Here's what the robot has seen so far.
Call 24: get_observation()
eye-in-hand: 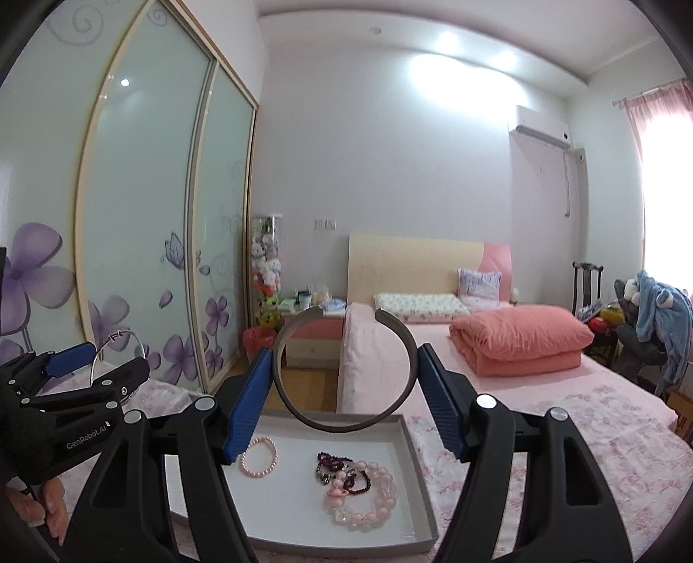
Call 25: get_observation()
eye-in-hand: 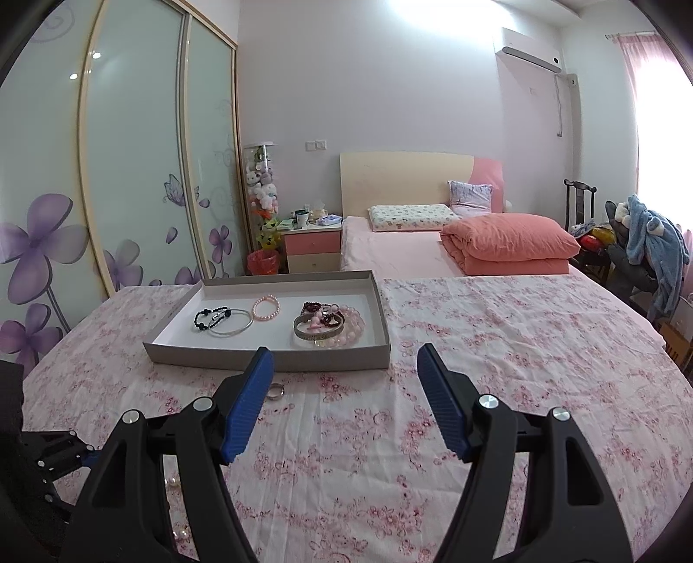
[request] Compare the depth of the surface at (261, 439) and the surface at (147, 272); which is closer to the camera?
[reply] The surface at (261, 439)
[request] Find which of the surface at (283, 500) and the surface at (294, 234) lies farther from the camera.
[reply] The surface at (294, 234)
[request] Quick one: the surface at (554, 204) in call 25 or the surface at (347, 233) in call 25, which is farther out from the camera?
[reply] The surface at (554, 204) in call 25
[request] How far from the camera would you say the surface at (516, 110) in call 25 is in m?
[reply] 1.77 meters
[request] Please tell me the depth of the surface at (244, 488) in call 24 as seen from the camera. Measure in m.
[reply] 0.21 meters
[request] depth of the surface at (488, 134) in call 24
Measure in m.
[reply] 1.98 meters
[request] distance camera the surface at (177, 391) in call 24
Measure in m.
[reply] 0.37 meters
